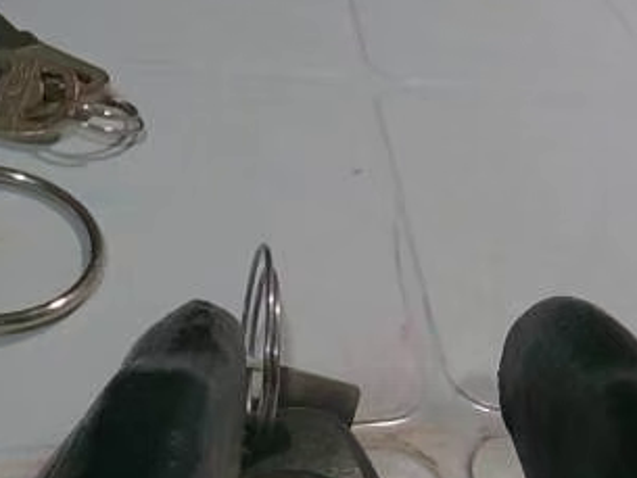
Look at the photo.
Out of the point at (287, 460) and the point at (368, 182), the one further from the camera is the point at (368, 182).
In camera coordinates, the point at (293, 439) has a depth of 11.8 cm.
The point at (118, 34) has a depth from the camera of 21.2 cm.
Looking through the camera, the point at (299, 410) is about 12.6 cm away.
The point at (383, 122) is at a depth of 21.3 cm.
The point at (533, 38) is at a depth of 27.7 cm.
